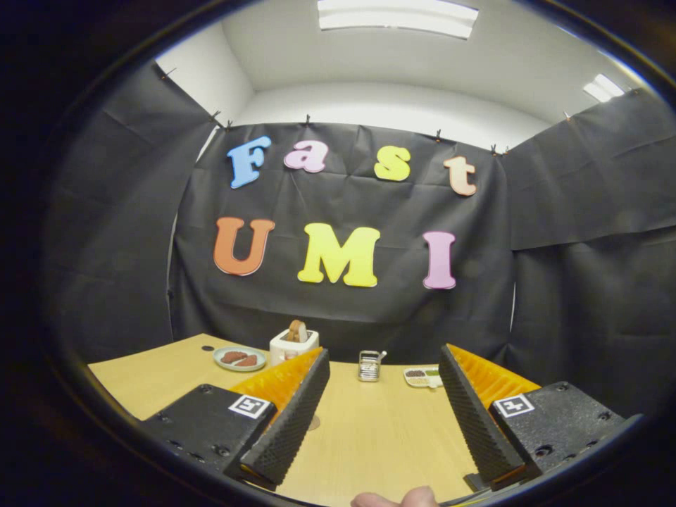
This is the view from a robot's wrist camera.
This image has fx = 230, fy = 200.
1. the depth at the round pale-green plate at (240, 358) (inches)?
28.4 inches
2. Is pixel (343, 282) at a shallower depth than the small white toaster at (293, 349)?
no
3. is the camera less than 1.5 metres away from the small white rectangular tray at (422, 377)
yes
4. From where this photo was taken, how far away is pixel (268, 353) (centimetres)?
83.9 centimetres
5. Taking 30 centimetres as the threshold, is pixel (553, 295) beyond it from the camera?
yes
